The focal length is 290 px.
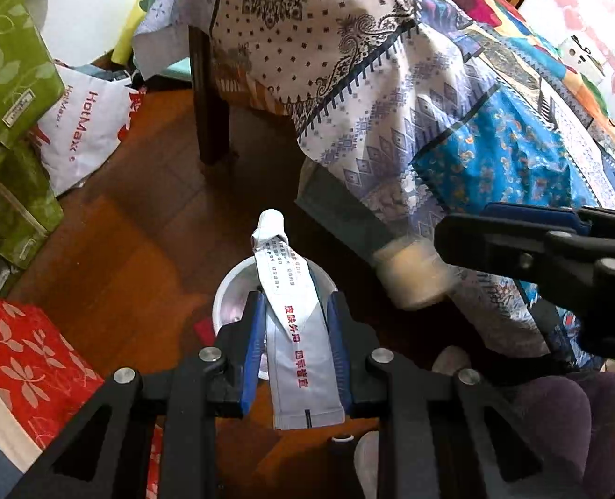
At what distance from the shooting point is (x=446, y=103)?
243mm

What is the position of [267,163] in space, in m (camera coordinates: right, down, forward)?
(-0.101, -0.217, 0.694)

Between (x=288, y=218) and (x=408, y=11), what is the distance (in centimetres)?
51.6

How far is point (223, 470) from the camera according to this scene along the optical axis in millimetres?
454

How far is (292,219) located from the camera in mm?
664

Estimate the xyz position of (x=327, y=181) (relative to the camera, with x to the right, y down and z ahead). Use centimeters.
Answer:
(4.0, -13.5, 55.7)

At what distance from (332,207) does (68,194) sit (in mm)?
664

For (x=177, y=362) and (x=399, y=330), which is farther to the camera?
(x=399, y=330)

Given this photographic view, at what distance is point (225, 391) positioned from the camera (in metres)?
0.07

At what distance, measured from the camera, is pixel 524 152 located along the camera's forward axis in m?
0.24

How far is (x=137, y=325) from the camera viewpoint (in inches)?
19.95

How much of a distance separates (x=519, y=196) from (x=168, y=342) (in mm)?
633

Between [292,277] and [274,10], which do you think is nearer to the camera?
[292,277]

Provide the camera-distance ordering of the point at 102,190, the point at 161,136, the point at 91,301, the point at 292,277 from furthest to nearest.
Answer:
the point at 161,136
the point at 102,190
the point at 91,301
the point at 292,277

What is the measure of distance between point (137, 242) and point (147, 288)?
4.30 inches

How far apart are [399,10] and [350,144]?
0.493ft

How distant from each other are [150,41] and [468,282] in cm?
53.1

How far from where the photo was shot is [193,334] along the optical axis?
1.754ft

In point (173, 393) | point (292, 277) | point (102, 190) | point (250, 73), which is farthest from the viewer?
point (102, 190)

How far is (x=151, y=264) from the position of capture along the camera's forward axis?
55.2 centimetres

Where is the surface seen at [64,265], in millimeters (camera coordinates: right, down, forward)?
(-559, 49, 487)

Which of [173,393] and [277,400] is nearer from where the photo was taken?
[173,393]

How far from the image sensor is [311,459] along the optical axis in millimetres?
503
